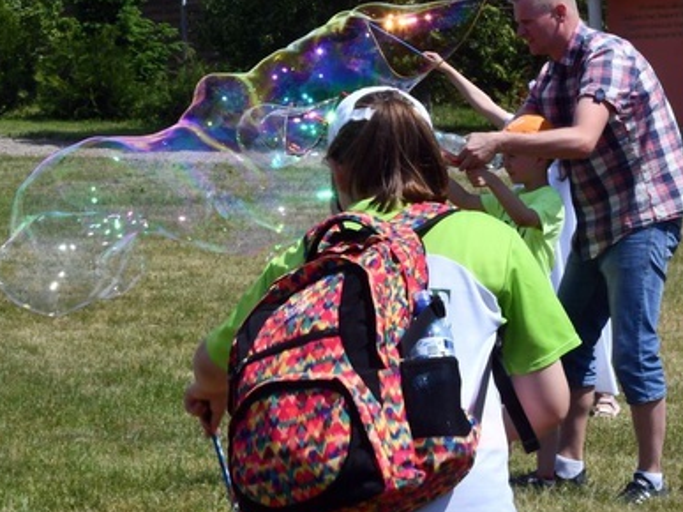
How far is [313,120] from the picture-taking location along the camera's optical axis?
6.06m

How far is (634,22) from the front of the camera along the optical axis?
24.3 m

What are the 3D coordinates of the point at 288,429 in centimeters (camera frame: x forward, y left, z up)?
(296, 9, -28)

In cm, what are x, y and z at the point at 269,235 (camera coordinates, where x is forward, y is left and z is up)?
(583, 23, 7)

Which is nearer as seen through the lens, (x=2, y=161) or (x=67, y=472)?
(x=67, y=472)

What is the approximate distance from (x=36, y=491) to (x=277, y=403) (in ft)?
14.1

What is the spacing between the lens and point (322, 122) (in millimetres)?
6045

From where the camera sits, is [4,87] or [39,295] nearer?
[39,295]

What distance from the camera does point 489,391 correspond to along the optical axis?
11.0 ft

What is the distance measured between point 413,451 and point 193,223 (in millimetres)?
2811

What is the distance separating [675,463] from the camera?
24.1 feet

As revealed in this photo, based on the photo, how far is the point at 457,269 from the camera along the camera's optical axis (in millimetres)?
3225

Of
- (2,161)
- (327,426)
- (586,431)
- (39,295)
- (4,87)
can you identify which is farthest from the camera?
(4,87)

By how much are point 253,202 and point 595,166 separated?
4.32 feet

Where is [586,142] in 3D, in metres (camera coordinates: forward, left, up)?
(5.84, -0.79, 0.37)

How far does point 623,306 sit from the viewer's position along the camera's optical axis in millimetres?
6494

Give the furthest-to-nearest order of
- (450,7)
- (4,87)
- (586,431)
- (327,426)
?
1. (4,87)
2. (586,431)
3. (450,7)
4. (327,426)

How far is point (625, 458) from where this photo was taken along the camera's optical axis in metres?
7.46

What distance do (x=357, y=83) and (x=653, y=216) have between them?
1153mm

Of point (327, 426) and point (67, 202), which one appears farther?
point (67, 202)

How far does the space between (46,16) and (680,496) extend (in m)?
26.3

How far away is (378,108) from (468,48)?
22190 mm

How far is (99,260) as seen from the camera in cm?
563
